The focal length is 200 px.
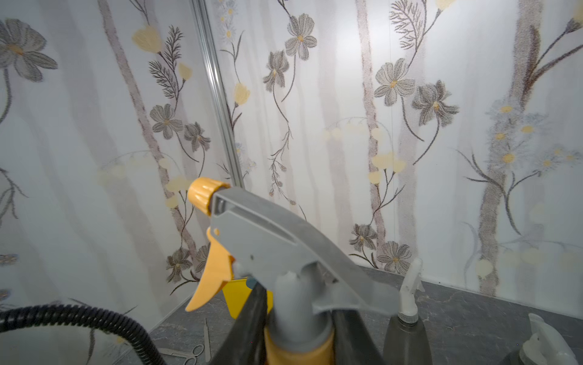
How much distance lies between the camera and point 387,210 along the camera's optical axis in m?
0.60

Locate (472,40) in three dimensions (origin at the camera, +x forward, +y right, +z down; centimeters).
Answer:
(41.8, 36.1, -26.0)

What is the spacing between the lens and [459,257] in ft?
1.74

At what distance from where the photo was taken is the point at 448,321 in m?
0.45

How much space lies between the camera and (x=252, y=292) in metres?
0.09

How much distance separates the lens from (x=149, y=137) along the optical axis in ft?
1.98

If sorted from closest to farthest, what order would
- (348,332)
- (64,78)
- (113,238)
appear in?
(348,332), (64,78), (113,238)

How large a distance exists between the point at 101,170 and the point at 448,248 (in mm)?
909

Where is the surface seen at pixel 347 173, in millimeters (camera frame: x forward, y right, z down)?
(634, 160, -11)

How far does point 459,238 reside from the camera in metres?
0.52

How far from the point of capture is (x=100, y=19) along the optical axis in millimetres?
511

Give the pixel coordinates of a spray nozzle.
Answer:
(277, 240)

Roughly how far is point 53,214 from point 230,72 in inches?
24.06

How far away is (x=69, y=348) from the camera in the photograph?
0.48 meters

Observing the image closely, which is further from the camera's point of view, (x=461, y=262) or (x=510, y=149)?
(x=461, y=262)

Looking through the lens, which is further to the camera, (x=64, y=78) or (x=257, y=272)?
(x=64, y=78)

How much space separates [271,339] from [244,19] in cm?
82.3

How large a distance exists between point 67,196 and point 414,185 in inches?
33.11
